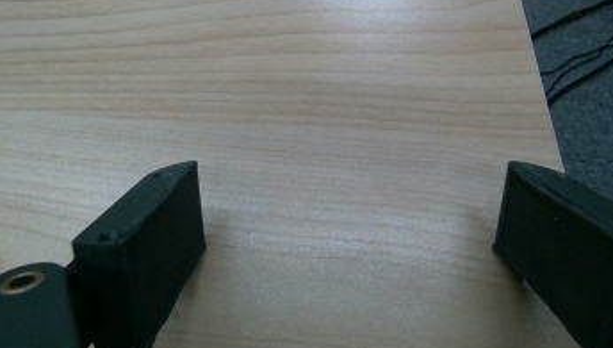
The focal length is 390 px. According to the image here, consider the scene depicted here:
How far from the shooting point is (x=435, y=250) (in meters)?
0.102

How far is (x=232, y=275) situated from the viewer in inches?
3.97

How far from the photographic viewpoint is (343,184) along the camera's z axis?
111 millimetres

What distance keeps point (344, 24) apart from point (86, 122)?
0.307 ft

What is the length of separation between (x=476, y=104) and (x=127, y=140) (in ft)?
0.363

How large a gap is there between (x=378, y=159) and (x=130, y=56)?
0.093 metres

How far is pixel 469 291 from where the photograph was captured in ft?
0.318

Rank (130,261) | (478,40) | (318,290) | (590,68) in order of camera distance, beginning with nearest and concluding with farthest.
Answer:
1. (130,261)
2. (318,290)
3. (478,40)
4. (590,68)

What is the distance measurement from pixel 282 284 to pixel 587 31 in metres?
1.427

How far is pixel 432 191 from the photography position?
0.359 feet

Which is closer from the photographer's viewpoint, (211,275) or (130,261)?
(130,261)

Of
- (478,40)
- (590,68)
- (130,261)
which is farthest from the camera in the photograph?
(590,68)

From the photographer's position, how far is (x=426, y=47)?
13.4cm

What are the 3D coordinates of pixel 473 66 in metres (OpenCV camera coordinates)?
(0.057, -0.037, 0.129)

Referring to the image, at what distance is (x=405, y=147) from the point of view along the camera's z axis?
0.382 ft

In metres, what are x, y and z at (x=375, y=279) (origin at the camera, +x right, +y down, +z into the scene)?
(0.018, 0.027, 0.099)

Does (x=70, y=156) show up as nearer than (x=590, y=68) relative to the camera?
Yes

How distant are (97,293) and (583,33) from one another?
57.32 inches

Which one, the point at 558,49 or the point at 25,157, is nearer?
the point at 25,157

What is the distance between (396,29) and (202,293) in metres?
0.108

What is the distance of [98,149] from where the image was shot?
0.391 feet

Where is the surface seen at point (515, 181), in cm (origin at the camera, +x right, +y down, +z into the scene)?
(4.4, 0.2, 8.0)

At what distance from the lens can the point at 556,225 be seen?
6.9 centimetres
